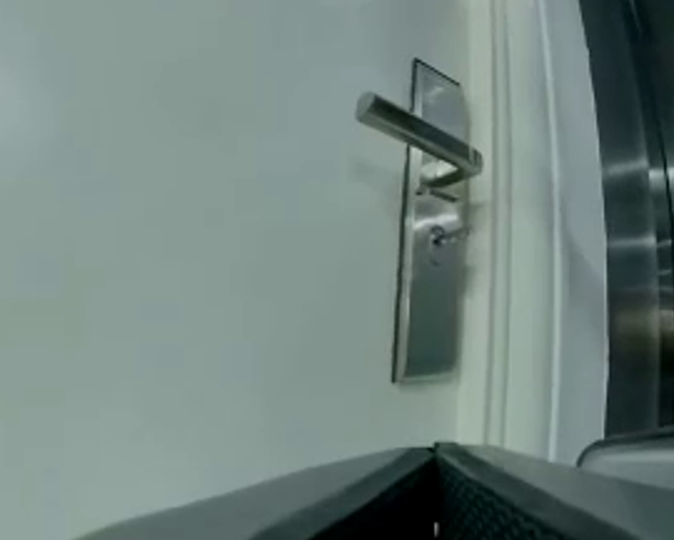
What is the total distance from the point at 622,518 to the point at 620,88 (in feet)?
2.414

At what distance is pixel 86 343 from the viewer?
0.731ft

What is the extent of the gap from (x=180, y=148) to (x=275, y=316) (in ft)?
0.448

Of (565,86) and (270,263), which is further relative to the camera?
(565,86)

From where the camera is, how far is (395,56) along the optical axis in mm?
356

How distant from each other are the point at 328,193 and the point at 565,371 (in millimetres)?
314

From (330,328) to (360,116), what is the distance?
0.163 meters

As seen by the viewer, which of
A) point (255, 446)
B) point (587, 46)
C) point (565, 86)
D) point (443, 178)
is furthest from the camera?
point (587, 46)

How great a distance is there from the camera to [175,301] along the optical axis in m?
0.251

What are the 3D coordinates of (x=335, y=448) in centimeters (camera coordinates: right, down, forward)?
(-0.5, 14.3, 29.0)

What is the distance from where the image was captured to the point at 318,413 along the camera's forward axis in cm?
28.7

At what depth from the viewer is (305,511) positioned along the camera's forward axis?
0.238ft

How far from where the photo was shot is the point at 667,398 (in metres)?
0.425

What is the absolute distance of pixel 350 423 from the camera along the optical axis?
0.298m

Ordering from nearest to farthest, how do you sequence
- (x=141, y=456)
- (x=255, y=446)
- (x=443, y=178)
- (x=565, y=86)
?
(x=141, y=456) → (x=255, y=446) → (x=443, y=178) → (x=565, y=86)

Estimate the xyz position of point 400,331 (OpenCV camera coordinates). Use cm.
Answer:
(5.5, 5.4, 32.6)

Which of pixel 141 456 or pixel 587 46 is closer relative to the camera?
pixel 141 456

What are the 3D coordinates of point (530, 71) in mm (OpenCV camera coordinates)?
(235, -255, 398)

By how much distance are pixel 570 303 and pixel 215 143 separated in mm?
420

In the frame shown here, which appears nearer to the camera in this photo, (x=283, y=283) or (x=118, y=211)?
(x=118, y=211)

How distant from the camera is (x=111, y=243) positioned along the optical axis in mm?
235

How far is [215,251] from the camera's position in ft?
0.872

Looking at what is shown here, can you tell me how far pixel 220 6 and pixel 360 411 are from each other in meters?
0.353
